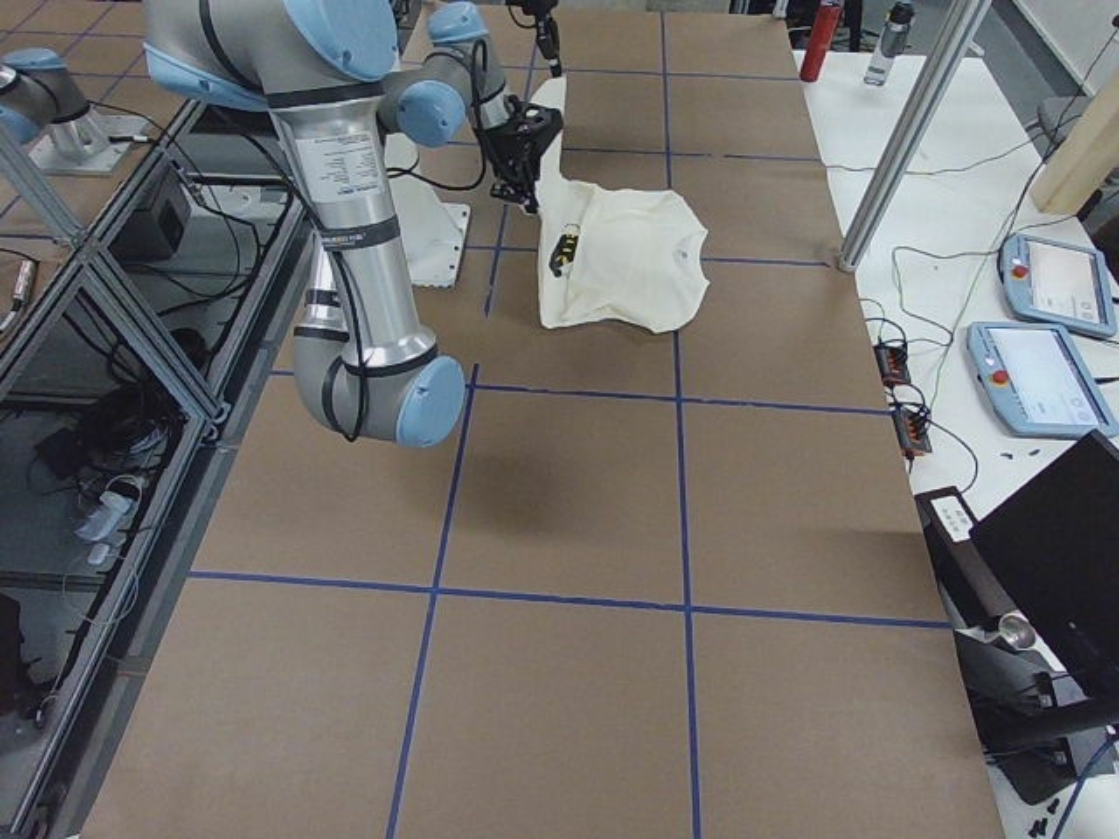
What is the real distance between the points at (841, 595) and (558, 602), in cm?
44.8
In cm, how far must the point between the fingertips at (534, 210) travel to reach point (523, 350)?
30.0
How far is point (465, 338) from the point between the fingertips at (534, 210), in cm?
32.7
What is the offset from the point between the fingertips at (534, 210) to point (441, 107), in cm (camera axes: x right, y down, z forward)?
-10.2, -2.9, -31.5
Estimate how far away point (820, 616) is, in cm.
100.3
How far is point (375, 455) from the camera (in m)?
1.16
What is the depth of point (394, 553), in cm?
105.9
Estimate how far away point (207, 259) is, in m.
2.49
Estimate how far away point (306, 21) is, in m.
0.56
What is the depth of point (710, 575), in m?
1.04
